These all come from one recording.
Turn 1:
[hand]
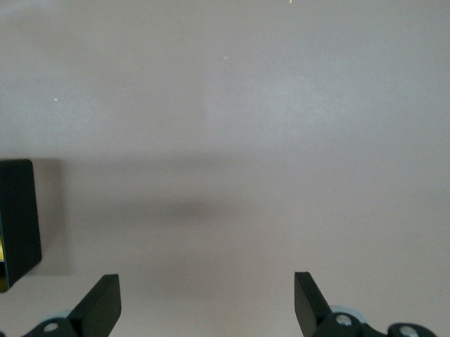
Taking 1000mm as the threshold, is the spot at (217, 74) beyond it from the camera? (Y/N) N
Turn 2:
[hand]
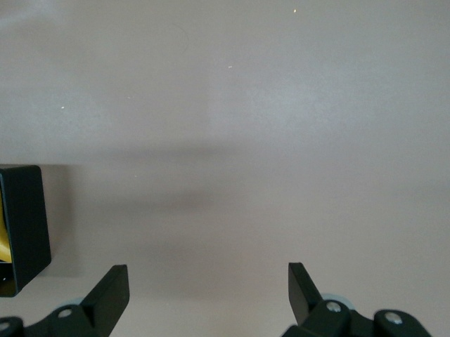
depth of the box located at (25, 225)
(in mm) Roughly 518mm from the viewpoint.
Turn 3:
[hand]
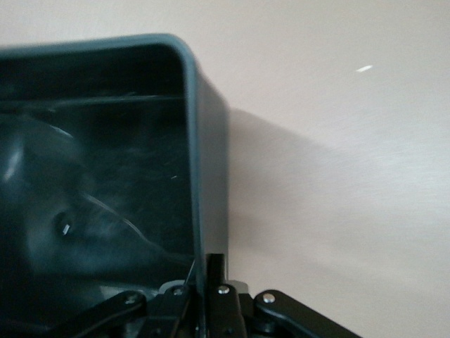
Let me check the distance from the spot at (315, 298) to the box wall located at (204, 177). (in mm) That's roughly 169mm.
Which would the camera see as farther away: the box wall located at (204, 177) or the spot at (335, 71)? The spot at (335, 71) is the farther one.
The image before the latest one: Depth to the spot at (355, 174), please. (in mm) The spot at (355, 174) sits about 514mm away.
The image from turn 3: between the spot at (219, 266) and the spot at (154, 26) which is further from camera The more distant is the spot at (154, 26).
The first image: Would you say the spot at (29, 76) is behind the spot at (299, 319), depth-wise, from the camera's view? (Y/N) Y
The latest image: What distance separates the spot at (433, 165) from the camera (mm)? Depth: 202mm.
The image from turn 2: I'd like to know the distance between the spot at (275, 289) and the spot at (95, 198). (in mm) It's about 419mm.
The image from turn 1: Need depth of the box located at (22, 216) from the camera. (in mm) The box located at (22, 216) sits about 566mm away.
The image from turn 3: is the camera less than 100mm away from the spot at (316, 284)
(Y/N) N
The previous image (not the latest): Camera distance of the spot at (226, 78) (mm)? Roughly 503mm.
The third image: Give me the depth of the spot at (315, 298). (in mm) 225mm from the camera.
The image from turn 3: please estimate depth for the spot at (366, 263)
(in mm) Estimated at 216mm.
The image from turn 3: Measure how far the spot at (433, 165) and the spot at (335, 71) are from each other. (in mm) Around 102mm.
